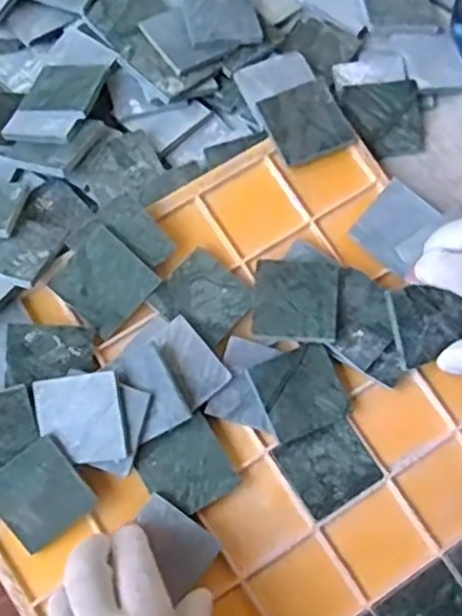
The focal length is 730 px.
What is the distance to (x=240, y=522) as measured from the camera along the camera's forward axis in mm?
420

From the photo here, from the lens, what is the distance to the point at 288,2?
21.75 inches

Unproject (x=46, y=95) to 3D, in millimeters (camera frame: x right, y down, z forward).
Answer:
(-123, -140, 504)

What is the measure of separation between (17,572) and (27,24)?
37.5cm

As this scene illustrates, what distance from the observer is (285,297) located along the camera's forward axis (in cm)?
43.8

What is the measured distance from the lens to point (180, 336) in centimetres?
43.1

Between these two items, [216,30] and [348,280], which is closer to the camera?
[348,280]

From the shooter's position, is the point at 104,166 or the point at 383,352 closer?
the point at 383,352

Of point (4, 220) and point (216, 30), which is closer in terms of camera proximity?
point (4, 220)

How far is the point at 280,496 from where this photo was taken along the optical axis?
16.75 inches

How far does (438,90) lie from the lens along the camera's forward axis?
513 mm

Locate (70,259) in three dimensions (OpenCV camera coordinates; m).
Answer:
(-0.096, -0.028, 0.443)

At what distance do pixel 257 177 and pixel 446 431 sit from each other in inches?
7.77

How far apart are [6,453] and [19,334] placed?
6.9 centimetres

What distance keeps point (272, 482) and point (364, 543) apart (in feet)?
0.21

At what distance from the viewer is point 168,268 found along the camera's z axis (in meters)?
0.45

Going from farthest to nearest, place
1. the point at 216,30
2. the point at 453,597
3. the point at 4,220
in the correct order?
1. the point at 216,30
2. the point at 4,220
3. the point at 453,597

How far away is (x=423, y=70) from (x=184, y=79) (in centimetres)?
16.3

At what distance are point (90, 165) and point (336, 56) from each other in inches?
7.45

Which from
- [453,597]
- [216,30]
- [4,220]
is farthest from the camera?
[216,30]

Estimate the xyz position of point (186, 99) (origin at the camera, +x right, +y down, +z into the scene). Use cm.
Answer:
(-3.0, -14.0, 51.2)

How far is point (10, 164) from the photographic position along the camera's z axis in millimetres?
488

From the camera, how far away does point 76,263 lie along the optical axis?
1.453 feet
